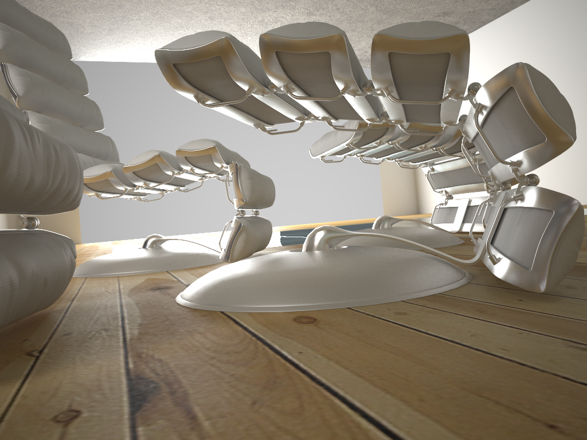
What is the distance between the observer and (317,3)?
560cm

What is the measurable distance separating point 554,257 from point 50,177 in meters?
0.67

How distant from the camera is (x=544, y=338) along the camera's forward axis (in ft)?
1.55

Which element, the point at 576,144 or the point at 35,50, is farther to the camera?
the point at 576,144

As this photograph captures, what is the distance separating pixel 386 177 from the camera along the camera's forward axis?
27.3ft

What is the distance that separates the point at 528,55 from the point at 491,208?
5192 millimetres

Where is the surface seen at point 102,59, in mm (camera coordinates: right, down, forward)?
(-2577, -1954, 6849)

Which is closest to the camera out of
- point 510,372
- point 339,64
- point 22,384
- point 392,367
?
point 510,372

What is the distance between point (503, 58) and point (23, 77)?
621 cm

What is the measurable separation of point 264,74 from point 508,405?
671 millimetres

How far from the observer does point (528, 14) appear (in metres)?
6.04

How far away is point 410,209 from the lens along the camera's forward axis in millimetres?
8434

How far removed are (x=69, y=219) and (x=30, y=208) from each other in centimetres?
645

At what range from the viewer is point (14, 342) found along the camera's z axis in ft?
2.15

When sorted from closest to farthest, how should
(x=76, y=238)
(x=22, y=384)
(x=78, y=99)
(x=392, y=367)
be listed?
(x=392, y=367)
(x=22, y=384)
(x=78, y=99)
(x=76, y=238)

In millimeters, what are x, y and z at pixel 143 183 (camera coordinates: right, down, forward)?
(-468, -68, 1581)

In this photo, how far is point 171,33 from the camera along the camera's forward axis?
6114 mm

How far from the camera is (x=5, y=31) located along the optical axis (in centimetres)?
157

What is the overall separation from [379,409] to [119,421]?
179 millimetres

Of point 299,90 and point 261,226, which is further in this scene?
point 261,226

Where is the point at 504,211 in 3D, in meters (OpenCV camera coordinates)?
(0.36, 0.01, 0.87)

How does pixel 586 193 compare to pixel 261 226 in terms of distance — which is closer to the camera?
pixel 261 226

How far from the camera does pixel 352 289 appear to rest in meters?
0.73
